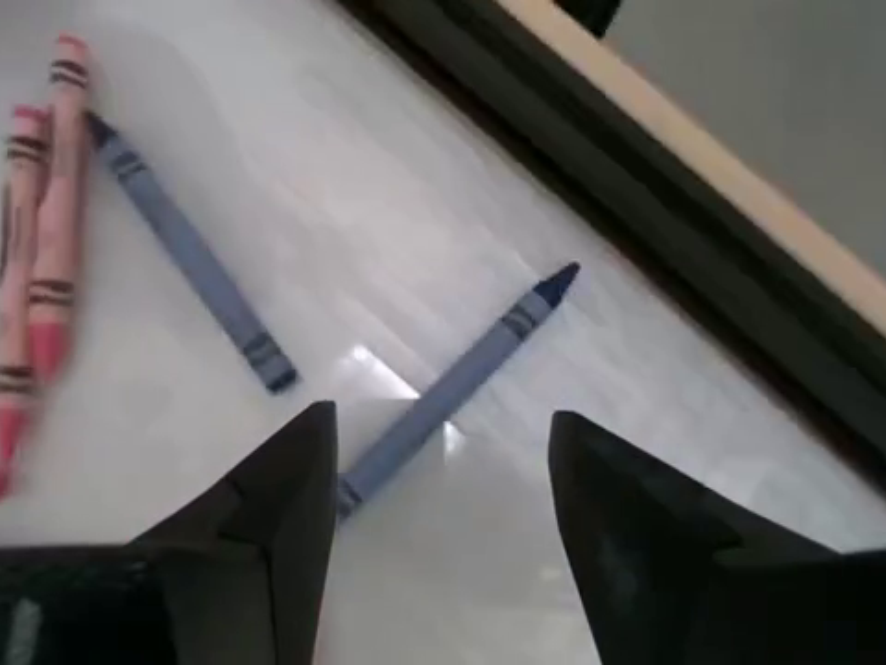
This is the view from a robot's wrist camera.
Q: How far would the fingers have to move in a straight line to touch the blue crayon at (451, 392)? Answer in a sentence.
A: It's 2.2in.
